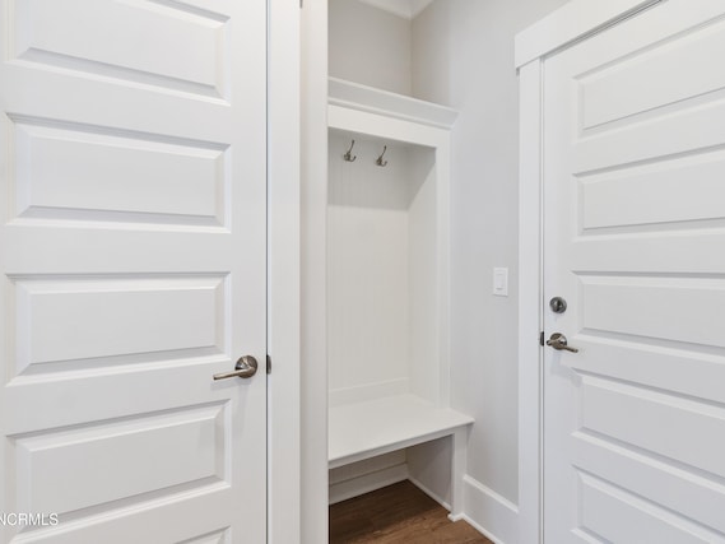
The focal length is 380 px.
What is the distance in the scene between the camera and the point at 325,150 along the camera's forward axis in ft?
4.34

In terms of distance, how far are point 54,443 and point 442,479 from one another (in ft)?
5.80

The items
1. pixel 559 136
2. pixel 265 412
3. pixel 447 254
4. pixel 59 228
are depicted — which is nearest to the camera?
pixel 59 228

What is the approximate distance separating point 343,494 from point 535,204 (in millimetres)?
1767

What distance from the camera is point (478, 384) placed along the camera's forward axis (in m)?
1.93

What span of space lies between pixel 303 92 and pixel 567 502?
1.80 meters

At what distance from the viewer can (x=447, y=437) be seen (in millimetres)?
2014

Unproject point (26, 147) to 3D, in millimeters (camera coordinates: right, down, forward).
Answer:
(-807, -299, 894)

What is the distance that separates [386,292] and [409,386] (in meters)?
0.59

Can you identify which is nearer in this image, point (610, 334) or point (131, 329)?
point (131, 329)

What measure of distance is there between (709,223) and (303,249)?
121 cm

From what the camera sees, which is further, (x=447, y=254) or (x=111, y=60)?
(x=447, y=254)

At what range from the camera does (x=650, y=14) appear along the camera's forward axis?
1.25 metres

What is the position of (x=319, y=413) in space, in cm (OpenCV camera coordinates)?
(-15, 48, 130)

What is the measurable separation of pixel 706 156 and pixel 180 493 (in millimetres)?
1812

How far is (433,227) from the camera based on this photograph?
2117 mm

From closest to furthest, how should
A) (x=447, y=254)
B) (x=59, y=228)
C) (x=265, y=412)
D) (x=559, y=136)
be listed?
(x=59, y=228), (x=265, y=412), (x=559, y=136), (x=447, y=254)

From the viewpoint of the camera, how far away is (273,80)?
117 centimetres

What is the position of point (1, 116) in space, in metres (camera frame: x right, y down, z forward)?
(-0.84, -0.36, 0.87)

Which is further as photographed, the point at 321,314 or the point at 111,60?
the point at 321,314

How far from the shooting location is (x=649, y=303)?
126 centimetres

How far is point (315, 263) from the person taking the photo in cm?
129

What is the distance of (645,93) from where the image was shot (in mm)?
1266
